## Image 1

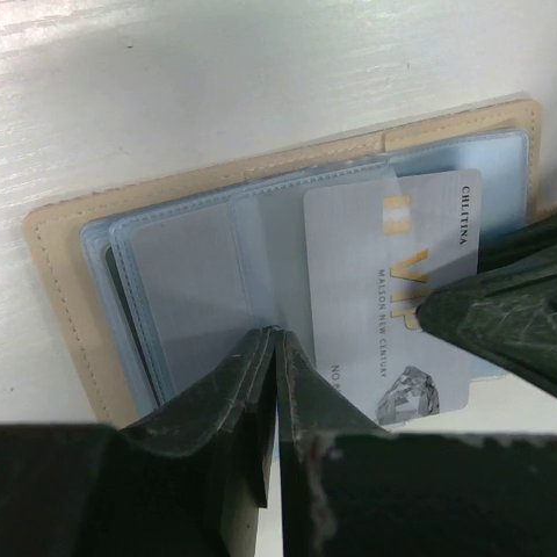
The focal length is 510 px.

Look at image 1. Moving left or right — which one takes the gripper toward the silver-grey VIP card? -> Right.
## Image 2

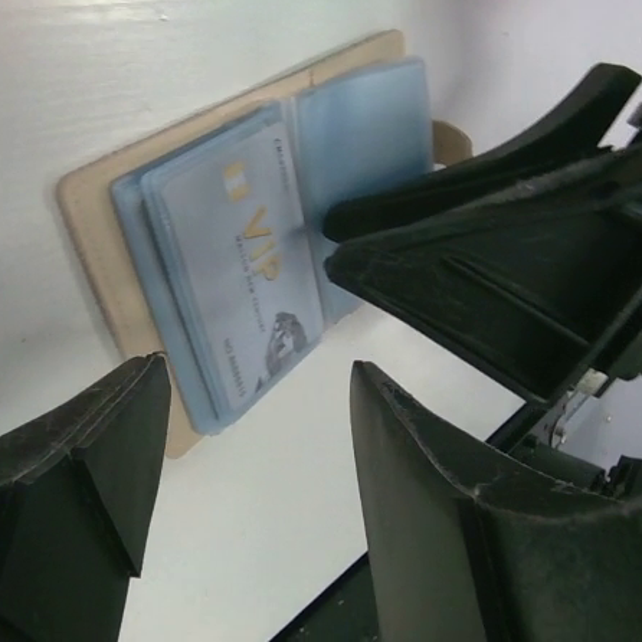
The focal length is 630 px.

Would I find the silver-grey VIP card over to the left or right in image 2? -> Left.
